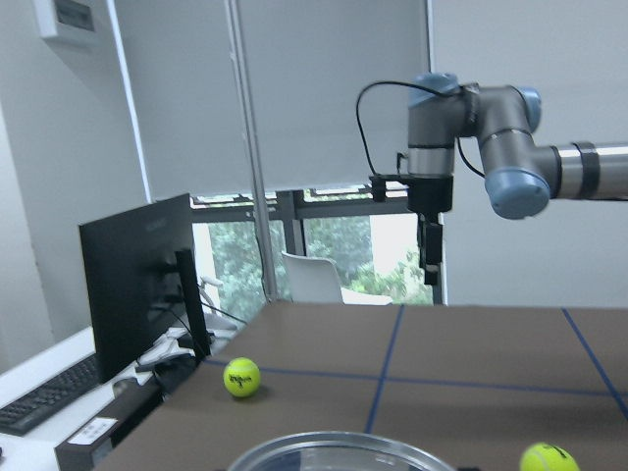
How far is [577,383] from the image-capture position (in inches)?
31.59

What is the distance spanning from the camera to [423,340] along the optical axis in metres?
1.023

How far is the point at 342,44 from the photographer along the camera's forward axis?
2.330 m

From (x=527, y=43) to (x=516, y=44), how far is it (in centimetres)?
4.4

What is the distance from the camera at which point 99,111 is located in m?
2.425

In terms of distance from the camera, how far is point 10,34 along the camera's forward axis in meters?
1.945

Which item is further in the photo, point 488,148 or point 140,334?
point 140,334

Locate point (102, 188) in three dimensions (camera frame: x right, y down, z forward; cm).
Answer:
(-111.8, -25.7, 240.7)

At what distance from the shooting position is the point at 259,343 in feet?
3.543

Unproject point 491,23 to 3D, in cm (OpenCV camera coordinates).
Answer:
(77.9, -94.4, 200.0)

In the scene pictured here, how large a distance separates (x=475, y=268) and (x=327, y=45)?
135.5 cm

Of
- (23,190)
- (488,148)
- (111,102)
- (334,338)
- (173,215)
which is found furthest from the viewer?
(111,102)

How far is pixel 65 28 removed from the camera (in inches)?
85.34

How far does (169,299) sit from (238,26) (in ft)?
2.456

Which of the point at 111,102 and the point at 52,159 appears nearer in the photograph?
the point at 52,159

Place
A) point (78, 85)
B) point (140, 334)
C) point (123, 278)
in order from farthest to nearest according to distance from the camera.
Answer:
1. point (78, 85)
2. point (140, 334)
3. point (123, 278)

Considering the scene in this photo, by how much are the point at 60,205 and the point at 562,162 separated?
217.5 cm

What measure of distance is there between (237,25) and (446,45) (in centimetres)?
120.0

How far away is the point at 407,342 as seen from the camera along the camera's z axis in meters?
1.019

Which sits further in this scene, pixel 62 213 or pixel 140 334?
pixel 62 213

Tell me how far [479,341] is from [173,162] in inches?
86.82

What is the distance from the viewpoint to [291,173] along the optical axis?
2559 mm

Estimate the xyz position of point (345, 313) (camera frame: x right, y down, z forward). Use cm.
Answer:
(8.5, 20.4, 121.8)
